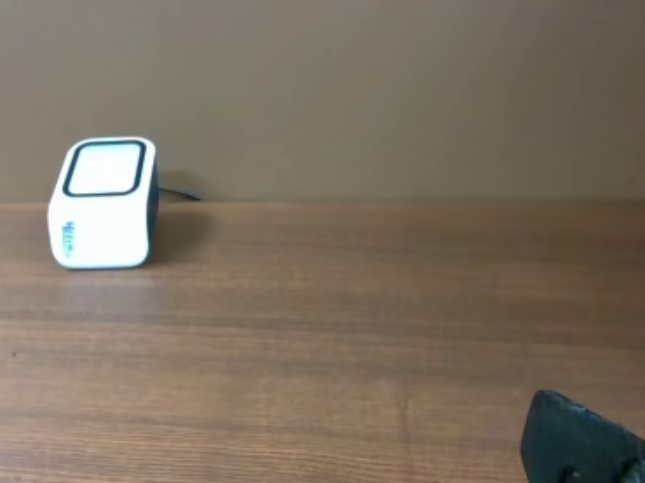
Q: I'd like the distance from the camera to the white barcode scanner seen at (x=103, y=208). I need it in centimetres.
A: 50.4 cm
